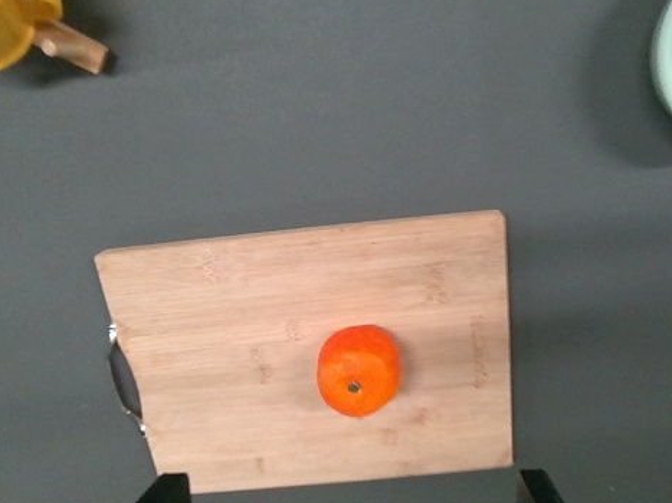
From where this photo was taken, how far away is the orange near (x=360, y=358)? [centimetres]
Around 42.3 cm.
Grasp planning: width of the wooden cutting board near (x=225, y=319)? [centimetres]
Close to 32.7 cm.
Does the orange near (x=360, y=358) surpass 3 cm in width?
yes
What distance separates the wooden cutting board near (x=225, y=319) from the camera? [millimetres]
469 mm.
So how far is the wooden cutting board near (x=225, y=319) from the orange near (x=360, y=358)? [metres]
roughly 0.128 m
